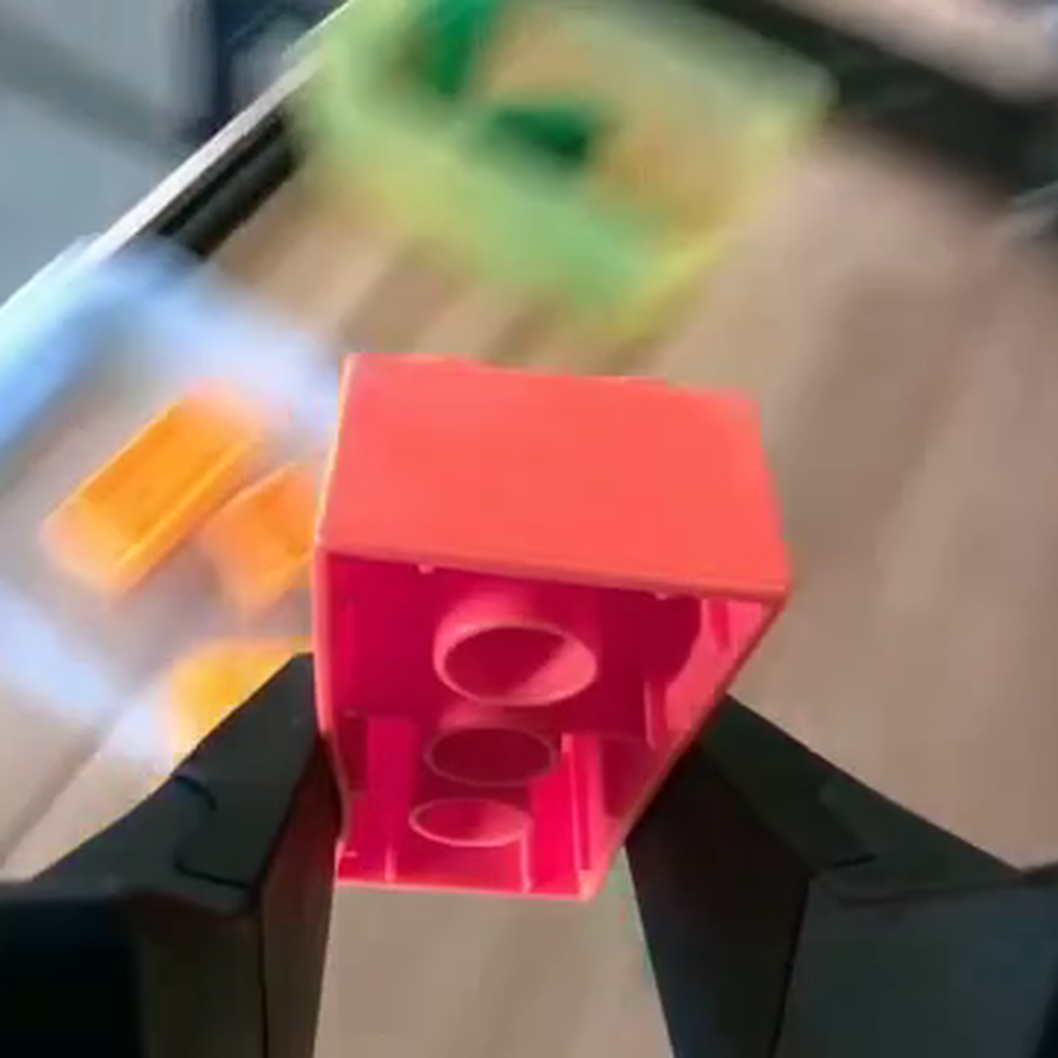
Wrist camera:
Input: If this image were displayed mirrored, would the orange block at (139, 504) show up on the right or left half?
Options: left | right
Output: right
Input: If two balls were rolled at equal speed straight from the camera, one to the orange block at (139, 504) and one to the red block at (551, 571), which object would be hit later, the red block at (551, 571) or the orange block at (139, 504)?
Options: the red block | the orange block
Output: the orange block
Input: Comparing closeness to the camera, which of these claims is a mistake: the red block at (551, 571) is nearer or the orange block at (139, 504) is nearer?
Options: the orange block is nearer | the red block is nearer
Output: the orange block is nearer
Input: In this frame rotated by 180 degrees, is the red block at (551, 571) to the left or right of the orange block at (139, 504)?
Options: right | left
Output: left
